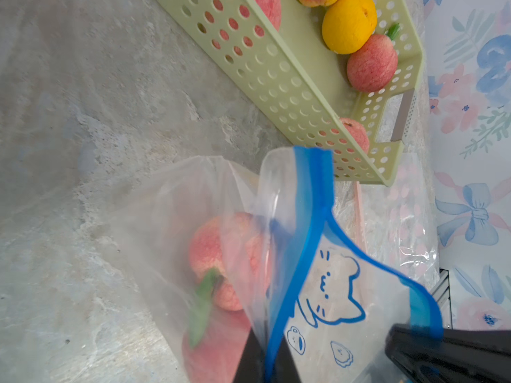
Camera view: the pale green perforated basket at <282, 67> left or right of the gripper? Right
For alignment with the yellow fruit at <350, 19>, how should the TCP move sideways and vertically in the tool frame? Right by 97 mm, up by 136 mm
How far past the fingertips, in the pointing direction, is the yellow fruit at <350, 19>? Roughly 269 mm
Tell me the distance from the viewpoint to the pale green perforated basket. Roughly 187 mm
